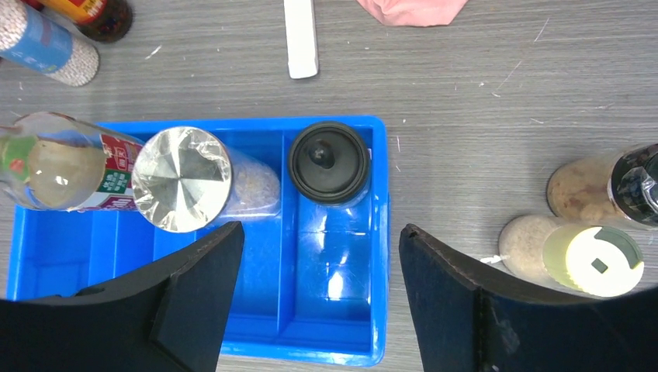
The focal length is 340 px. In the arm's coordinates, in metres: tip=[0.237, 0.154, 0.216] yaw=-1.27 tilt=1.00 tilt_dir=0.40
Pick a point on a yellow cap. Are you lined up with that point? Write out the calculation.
Yellow cap: pixel (593, 255)
Spot straight below the gripper: (352, 229)
Gap right in the picture ~ 0.169 m
Gap up in the picture ~ -0.018 m
Picture right, in the arm's axes = (cos(yaw), sin(yaw)) = (cos(-1.27), sin(-1.27)) = (0.296, -0.955)
Picture up, in the arm's axes = (-sin(yaw), cos(yaw)) = (0.955, 0.296)
Move = gap right * picture right + gap up * picture up = 0.169 * (0.296, -0.955) + (-0.018) * (0.955, 0.296) = (0.033, -0.167) m
Target = tip + move = (0.237, 0.154) + (0.033, -0.167) = (0.270, -0.013) m
Length of the move = sqrt(0.033**2 + (-0.167)**2) = 0.170 m
Lined up (within 0.02 m)? 0.170 >= 0.02, so no
